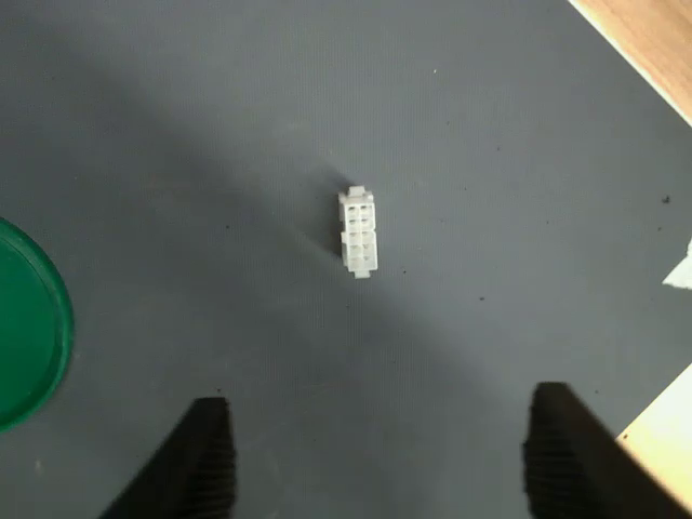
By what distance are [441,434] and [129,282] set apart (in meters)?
0.14

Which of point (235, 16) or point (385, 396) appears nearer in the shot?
point (235, 16)

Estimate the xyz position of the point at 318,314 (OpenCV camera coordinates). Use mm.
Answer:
(-11, 21, 251)

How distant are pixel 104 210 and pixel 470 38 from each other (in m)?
0.14

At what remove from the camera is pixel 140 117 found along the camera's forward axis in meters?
0.23

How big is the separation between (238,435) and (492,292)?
11.4cm

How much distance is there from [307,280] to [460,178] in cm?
6.8

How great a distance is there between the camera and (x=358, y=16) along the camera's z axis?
0.748 ft

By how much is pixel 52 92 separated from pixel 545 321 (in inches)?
7.81

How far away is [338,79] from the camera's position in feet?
0.76

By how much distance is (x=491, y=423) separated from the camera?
267mm

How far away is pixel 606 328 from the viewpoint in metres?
0.26

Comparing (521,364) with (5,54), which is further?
(521,364)

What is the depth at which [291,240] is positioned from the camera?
0.24 m

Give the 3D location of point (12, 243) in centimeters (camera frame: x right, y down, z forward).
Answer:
(-11.7, -0.5, 23.3)

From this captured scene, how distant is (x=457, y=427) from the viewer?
266mm

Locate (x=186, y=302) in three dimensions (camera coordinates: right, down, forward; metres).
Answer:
(-0.060, 0.016, 0.246)

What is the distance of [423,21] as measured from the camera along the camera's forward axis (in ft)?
0.76

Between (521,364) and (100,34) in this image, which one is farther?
(521,364)

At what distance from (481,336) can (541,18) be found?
0.390ft

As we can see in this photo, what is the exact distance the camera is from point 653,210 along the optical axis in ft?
0.83
